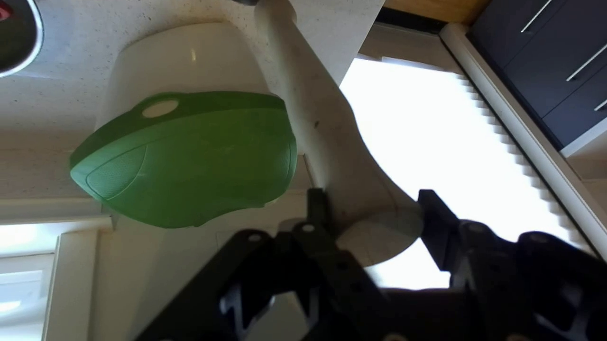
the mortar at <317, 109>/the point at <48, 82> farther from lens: point at <48, 82>
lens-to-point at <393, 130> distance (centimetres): 132.2
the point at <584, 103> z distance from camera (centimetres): 129.9
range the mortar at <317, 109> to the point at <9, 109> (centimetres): 60.1
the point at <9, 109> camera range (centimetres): 55.6
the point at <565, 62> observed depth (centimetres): 136.9
